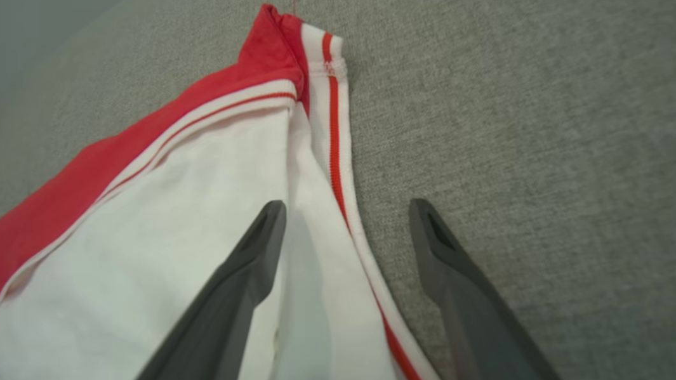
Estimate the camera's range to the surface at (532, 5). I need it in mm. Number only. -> 102
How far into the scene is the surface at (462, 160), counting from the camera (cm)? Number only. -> 9.5
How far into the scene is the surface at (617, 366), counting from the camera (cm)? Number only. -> 6.9
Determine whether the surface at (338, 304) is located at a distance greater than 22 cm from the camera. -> No
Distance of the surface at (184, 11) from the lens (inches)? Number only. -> 7.6
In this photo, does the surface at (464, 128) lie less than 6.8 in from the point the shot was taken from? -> Yes
